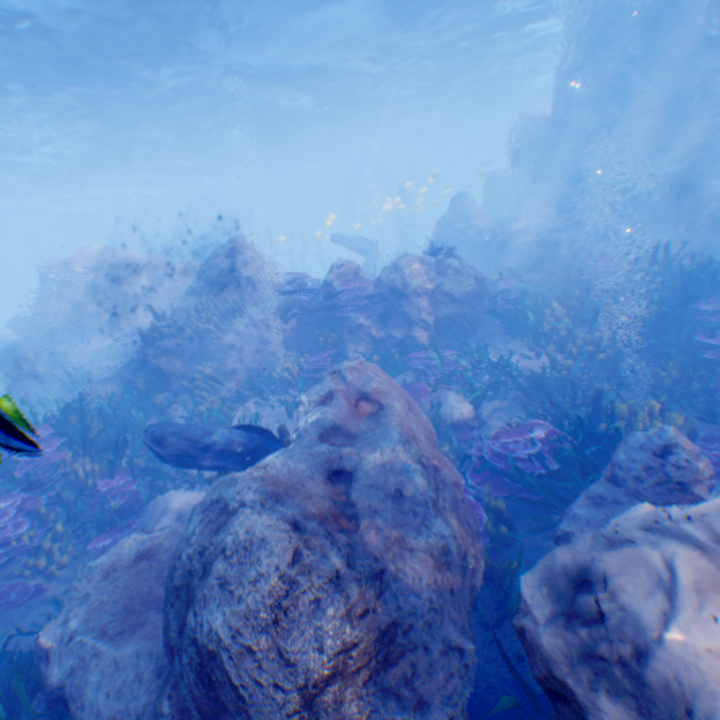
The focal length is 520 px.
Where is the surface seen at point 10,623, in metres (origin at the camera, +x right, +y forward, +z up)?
(-5.29, 7.38, -3.98)

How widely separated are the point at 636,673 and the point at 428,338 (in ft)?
32.7

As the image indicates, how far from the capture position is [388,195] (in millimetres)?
55971

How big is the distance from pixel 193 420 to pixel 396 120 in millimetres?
39042

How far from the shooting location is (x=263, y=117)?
3339cm

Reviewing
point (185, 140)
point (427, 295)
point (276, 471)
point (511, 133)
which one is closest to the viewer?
point (276, 471)

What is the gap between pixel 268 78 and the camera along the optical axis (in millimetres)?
26020

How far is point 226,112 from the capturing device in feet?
99.8

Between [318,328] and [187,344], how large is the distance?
3.66 meters

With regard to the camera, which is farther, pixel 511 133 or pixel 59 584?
pixel 511 133

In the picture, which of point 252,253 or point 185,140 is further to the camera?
point 185,140

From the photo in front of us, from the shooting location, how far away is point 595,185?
2321cm

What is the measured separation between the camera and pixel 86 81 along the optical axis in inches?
832

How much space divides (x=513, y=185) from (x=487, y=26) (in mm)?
9084

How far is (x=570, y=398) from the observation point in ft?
31.2

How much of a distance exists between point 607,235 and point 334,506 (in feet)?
63.0

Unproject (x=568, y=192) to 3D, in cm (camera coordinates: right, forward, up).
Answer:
(944, 2510, 781)

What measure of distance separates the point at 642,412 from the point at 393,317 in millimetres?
5946

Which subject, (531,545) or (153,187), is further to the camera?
(153,187)

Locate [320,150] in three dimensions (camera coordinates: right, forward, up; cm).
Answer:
(-408, 4974, 2049)

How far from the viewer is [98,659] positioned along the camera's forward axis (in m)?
5.14

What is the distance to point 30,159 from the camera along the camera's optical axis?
103 feet

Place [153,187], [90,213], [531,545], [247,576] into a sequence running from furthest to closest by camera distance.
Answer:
[90,213] → [153,187] → [531,545] → [247,576]
